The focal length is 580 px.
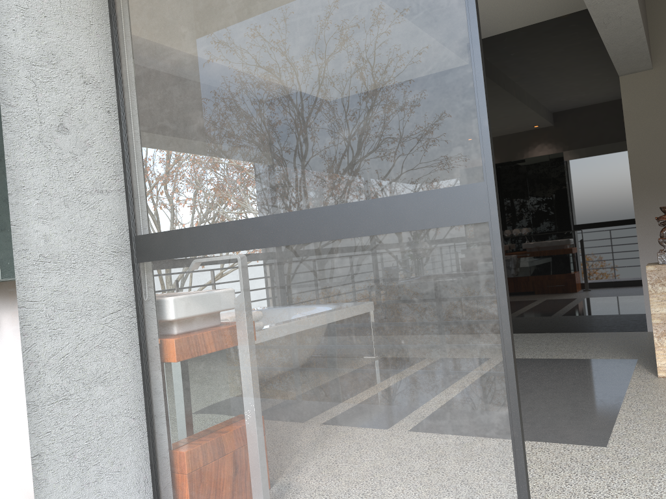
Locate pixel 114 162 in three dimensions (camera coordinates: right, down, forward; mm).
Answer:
(-743, -276, 1965)

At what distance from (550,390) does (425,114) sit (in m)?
1.84

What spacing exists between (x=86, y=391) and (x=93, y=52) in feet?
3.65

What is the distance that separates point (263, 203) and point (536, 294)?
297cm

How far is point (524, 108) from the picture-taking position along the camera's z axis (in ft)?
18.6

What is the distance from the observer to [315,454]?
227cm

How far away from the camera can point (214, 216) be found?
12707 mm

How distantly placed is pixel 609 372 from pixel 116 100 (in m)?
3.44

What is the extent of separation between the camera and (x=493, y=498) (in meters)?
3.23

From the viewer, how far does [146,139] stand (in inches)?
143

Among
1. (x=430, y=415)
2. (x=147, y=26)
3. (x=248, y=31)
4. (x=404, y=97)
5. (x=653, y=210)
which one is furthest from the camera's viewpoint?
(x=653, y=210)

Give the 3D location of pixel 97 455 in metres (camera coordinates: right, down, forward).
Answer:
(-0.74, 0.66, 1.80)

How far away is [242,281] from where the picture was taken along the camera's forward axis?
2.98m

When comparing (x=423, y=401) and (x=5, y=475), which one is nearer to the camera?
(x=423, y=401)

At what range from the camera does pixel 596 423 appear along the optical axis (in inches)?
112

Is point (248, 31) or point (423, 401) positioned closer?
point (423, 401)

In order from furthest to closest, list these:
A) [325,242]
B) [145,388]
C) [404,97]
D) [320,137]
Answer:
[404,97]
[320,137]
[145,388]
[325,242]

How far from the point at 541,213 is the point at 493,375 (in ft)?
11.8

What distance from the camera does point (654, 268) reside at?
11.7ft

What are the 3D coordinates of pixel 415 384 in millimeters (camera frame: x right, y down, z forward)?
(277, 474, 1942)

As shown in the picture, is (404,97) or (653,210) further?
(653,210)

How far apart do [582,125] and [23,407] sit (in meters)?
5.01

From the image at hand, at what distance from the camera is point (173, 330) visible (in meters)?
2.71
